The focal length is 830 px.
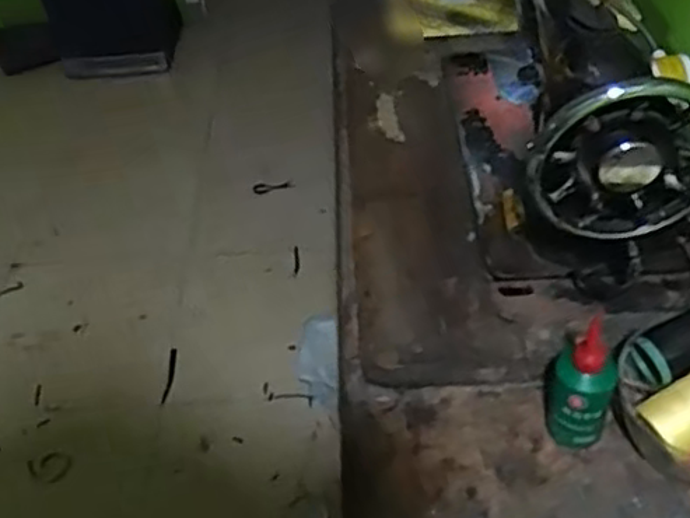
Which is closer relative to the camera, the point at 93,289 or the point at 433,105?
the point at 433,105

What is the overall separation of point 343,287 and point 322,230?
1.119 meters

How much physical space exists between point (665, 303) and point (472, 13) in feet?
1.614

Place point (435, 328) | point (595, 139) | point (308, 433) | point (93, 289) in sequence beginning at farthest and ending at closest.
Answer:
1. point (93, 289)
2. point (308, 433)
3. point (435, 328)
4. point (595, 139)

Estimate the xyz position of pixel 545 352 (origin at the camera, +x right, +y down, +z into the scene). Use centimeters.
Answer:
(15.7, 7.2, 66.5)

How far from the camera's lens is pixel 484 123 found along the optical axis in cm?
87.1

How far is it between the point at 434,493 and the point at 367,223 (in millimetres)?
258

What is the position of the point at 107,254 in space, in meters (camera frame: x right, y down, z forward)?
(-0.515, -0.012, 1.799)

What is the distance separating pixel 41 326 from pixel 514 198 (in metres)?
1.254

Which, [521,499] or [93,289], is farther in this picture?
[93,289]

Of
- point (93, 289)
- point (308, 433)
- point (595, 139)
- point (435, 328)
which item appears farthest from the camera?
point (93, 289)

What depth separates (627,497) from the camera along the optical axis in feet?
1.953

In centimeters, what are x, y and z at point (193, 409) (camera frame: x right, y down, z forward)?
(-28.1, 27.7, 156.7)

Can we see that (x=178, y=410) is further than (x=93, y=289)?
No

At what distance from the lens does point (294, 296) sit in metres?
1.656

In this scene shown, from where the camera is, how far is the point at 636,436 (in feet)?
1.939

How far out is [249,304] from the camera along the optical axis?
166.1 centimetres

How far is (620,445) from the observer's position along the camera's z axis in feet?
2.062

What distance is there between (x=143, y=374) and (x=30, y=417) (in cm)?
22.6

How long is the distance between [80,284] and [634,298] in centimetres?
133.2

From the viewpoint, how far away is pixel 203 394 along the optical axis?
62.61 inches

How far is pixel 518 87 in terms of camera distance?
91.2 cm

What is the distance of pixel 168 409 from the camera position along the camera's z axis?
5.101 ft
